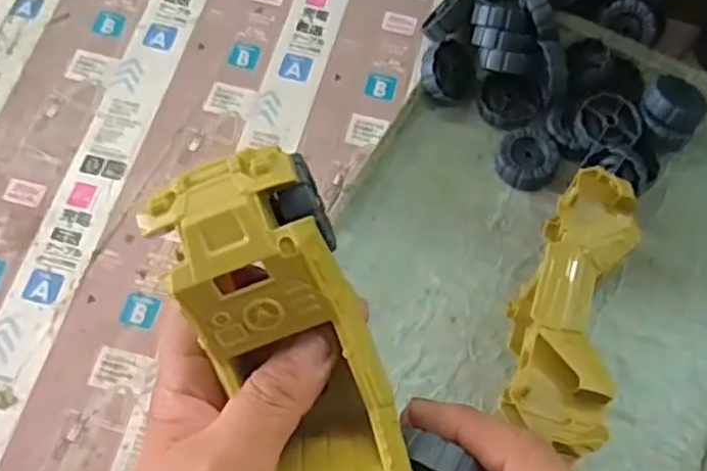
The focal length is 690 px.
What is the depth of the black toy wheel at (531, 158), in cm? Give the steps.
Endpoints: (527, 126), (527, 191)
True size ≈ 4.0 cm
Size in the image = 191 - 126 = 65 px
Depth = focal length × true size / size in the image = 690 × 4.0 / 65 = 42.5 cm
